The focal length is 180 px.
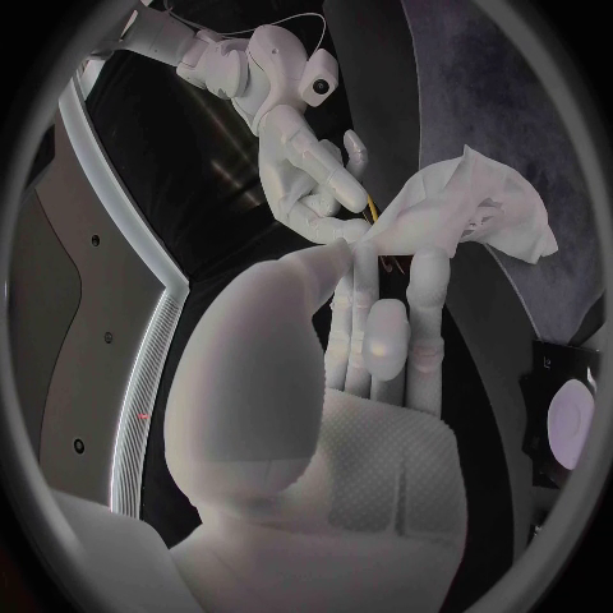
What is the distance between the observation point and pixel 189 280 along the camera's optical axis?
1033mm

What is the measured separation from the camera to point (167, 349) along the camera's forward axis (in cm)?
81.1

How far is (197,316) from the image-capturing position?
2.770 feet

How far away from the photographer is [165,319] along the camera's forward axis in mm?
835

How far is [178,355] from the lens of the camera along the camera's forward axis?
0.77 metres

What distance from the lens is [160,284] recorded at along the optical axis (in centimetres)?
85.4

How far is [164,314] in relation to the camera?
83.6 cm

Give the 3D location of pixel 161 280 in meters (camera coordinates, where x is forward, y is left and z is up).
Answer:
(0.853, 0.924, 0.145)

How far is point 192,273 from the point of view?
1.04 meters

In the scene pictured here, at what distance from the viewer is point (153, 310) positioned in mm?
793
